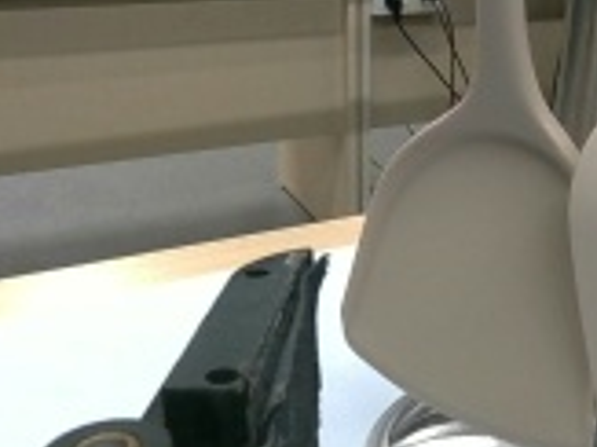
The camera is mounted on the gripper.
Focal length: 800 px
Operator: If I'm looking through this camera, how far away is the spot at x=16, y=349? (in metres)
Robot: Looking through the camera, the spot at x=16, y=349 is about 0.451 m away.
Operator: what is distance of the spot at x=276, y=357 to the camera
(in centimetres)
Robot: Looking through the camera, the spot at x=276, y=357 is about 8.4 cm away.
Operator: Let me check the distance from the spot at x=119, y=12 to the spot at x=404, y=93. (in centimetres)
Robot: Between the spot at x=119, y=12 and the spot at x=404, y=93, the distance is 67.7 cm.
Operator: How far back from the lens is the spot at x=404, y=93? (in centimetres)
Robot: Relative to the camera, the spot at x=404, y=93 sits at a depth of 195.6 cm.
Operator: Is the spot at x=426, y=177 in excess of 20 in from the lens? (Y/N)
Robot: N.
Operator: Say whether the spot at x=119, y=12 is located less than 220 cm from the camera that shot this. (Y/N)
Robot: Y.
